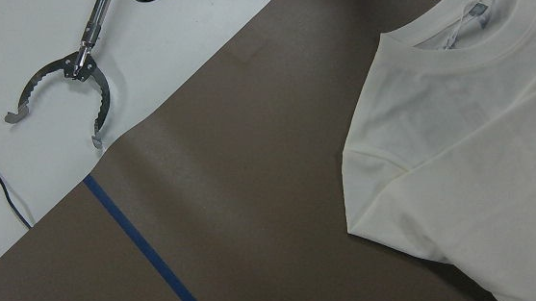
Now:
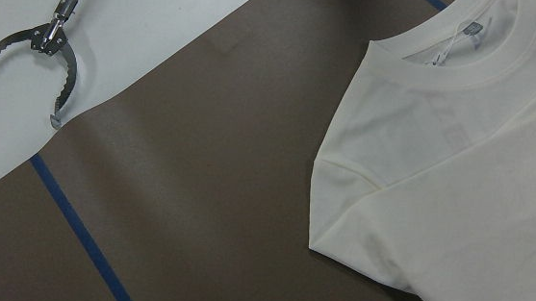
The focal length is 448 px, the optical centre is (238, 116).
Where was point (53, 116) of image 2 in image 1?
[94, 137]
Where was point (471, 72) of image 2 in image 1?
[480, 51]
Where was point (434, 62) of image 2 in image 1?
[444, 47]
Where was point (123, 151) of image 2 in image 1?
[166, 164]
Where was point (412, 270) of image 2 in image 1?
[445, 243]
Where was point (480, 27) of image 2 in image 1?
[485, 7]
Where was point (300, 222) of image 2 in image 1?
[337, 210]
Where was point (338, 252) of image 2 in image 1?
[375, 233]
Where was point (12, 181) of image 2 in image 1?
[70, 202]
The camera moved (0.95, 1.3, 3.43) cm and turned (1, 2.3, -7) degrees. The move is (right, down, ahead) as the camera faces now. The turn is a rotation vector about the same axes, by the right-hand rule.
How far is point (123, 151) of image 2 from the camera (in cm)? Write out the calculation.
Same point in image 1: (166, 164)
Lens distortion: small
With the camera's turn undone = (166, 164) rotated by (-1, -2.3, 7) degrees = (141, 162)
Parallax in x = 141 - 123 = 18 px
Pixels from centre = 141 - 238 = -97 px
Depth = (focal length · move right - pixels from centre · move ahead) / parallax = (448 · 0.95 - (-97) · 3.43) / 18 = (425.6 - (-332.71)) / 18 = 758.31 / 18 = 42.1 cm
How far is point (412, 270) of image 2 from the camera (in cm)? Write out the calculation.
Same point in image 1: (445, 243)
Lens distortion: small
With the camera's turn undone = (445, 243) rotated by (-1, -2.3, 7) degrees = (408, 272)
Parallax in x = 408 - 412 = -4 px, too small to triangulate
Estimated depth ≈ 34.8 cm
